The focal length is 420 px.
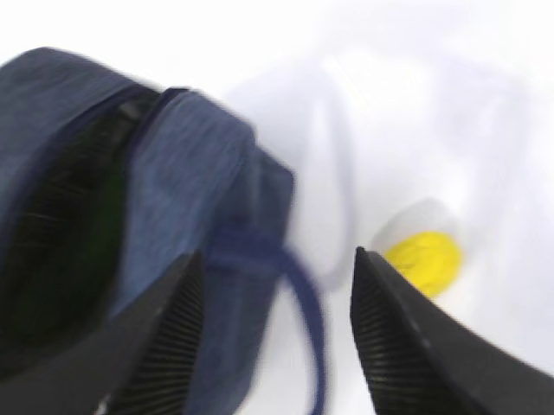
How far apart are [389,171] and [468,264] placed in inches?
3.44

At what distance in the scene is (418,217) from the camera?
12.53 inches

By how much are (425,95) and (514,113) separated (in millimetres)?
64

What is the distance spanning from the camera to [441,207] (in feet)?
1.030

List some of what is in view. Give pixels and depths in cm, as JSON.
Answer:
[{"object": "lemon", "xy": [423, 259], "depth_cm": 30.8}]

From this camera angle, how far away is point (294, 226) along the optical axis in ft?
1.151

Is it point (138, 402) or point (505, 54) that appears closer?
point (138, 402)

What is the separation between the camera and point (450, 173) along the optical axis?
1.036 feet

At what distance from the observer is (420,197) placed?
1.049 feet

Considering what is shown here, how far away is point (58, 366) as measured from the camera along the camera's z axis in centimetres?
6.8

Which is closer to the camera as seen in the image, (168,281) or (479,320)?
(168,281)

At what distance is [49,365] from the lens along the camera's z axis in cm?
6.9

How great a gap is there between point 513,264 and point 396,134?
0.407ft

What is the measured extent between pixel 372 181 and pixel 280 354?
0.511ft

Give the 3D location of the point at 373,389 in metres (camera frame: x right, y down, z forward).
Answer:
(0.022, 0.047, 0.102)

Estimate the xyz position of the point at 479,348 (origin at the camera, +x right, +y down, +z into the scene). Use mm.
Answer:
(34, 27, 73)

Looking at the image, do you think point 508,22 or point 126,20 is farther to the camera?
point 126,20

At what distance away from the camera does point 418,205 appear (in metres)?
0.319
